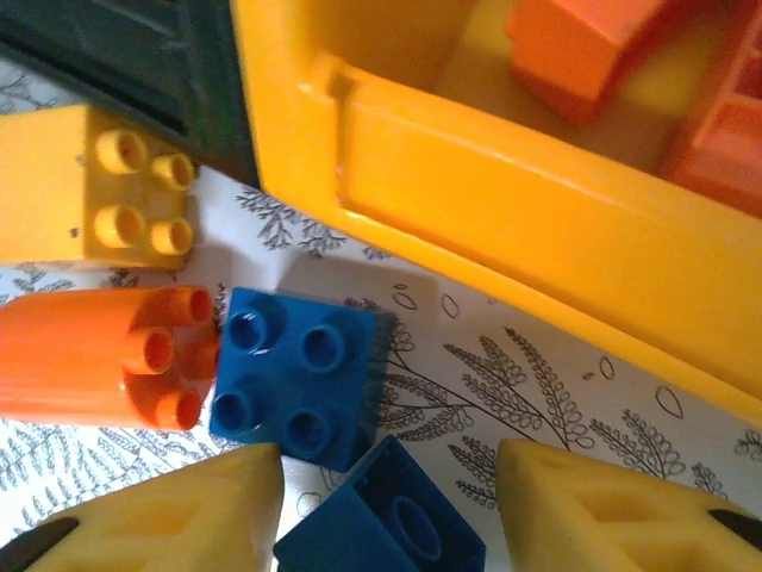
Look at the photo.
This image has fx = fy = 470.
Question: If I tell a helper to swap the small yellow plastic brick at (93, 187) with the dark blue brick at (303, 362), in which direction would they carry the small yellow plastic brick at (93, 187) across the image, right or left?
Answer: Right.

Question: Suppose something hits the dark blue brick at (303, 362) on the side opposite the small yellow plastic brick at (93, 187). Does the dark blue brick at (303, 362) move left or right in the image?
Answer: Left.

